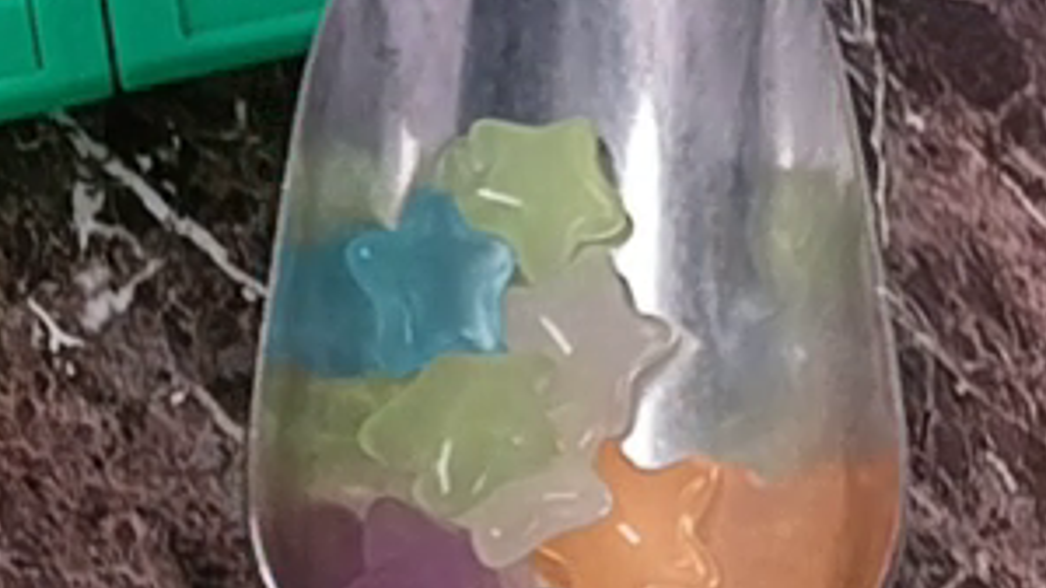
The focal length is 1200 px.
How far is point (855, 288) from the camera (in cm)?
10.9
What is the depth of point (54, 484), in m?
0.268
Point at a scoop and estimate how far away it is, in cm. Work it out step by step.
Position in the image: (578, 425)
Edges: (253, 481), (900, 481)
Size in the image = 900 - 253 = 647 px
Real size ≈ 5.5 cm
Depth = focal length * real size / size in the image = 1200 * 5.5 / 647 = 10.2 cm
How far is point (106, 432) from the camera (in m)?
0.279
